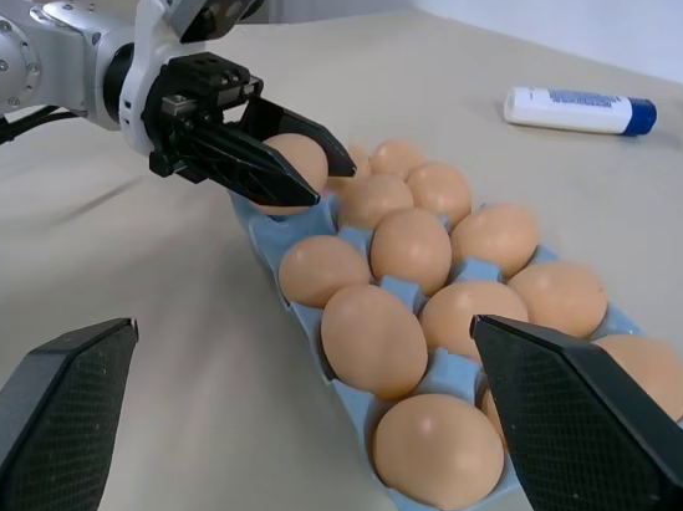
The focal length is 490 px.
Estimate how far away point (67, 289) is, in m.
0.290
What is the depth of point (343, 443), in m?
0.214
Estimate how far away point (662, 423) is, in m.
0.061
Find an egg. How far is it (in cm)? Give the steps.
Position in the image: (436, 450)
Edges: (415, 499), (463, 402)
Apparent span = √((463 - 415)² + (499 - 402)²) = 108 px
Actual span ≈ 4.0 cm
Depth = focal length · actual span / apparent span = 490 · 4.0 / 108 = 18.1 cm
